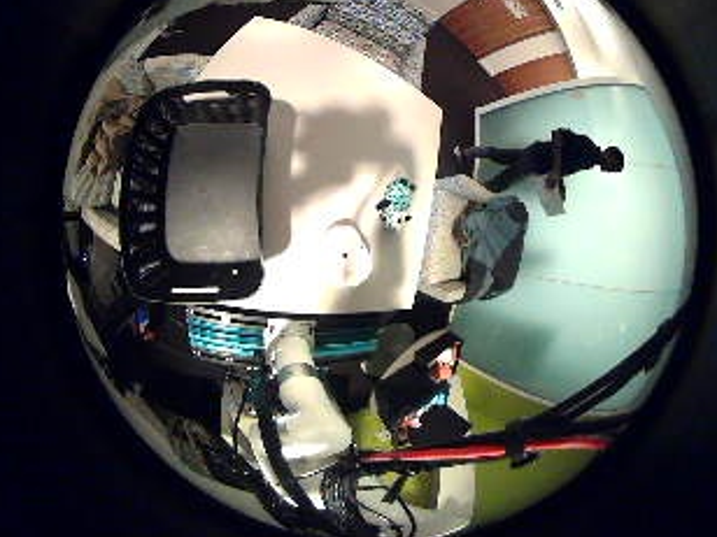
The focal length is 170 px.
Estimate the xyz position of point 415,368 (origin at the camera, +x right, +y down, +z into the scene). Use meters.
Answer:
(0.349, 0.677, 1.069)

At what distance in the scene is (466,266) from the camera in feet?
3.897

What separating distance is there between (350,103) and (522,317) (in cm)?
213.0

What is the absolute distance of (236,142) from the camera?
270 mm

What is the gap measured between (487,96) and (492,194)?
287.0 centimetres

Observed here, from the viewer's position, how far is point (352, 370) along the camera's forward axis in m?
1.581

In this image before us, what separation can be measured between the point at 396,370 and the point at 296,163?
124.7 centimetres

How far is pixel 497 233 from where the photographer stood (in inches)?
42.05

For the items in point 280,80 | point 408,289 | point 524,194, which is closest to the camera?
point 280,80

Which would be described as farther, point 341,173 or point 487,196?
point 487,196

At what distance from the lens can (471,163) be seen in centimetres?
175.9

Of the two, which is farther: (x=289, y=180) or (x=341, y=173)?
(x=341, y=173)

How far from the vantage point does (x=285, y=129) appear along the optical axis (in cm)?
30.4

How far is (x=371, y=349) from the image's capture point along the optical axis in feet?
2.062

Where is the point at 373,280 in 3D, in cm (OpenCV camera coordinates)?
(4.3, 3.4, 51.0)

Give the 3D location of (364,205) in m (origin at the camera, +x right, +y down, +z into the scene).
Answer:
(0.014, -0.164, 0.440)

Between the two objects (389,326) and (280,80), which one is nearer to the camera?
(280,80)

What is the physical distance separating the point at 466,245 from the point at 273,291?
46.01 inches

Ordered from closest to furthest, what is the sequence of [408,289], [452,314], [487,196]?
[408,289] < [487,196] < [452,314]

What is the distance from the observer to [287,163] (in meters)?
0.334

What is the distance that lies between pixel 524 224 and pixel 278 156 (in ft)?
5.088

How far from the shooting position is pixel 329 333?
54.2 centimetres

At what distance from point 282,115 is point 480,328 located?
2.375 meters
